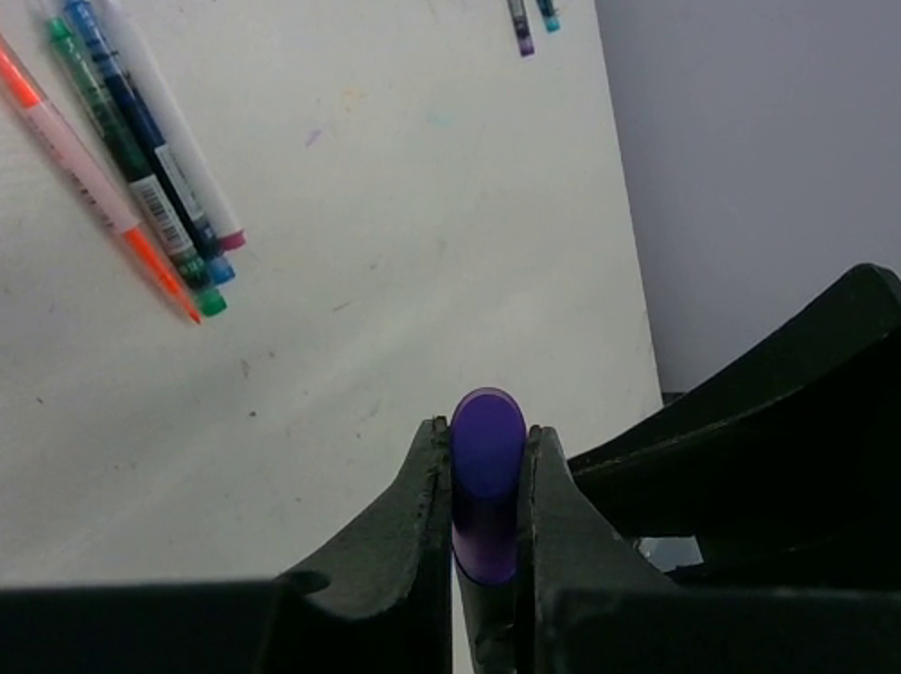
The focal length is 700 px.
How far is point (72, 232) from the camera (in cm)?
23.9
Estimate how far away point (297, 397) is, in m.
0.322
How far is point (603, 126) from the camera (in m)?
0.639
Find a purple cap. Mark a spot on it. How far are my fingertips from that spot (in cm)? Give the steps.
Where the fingertips would meet: at (507, 431), depth ≈ 14.8 cm
Purple cap: at (489, 427), depth ≈ 13.3 cm
Ahead = object depth - fingertip depth = 13.3 - 14.8 = -1.5 cm
Right of the fingertips ≈ -0.3 cm
Down from the fingertips ≈ -0.3 cm
Distance = √(ahead² + right² + down²) = √((-1.5)² + (-0.3)² + (-0.3)²) = 1.6 cm
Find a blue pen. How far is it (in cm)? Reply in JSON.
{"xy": [133, 112], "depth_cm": 25.1}
